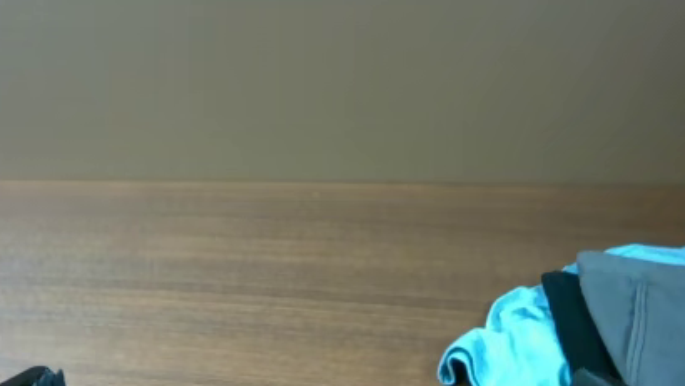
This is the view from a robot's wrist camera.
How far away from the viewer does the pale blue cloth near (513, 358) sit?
It's roughly 33 centimeters from the lens.

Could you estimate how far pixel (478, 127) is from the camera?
It's 59 centimeters away.

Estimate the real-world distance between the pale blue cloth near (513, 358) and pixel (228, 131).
42 centimeters

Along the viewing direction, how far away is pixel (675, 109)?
Estimated at 56 centimeters.

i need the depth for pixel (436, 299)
Looks like 43 centimeters.

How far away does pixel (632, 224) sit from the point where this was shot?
Roughly 52 centimeters.

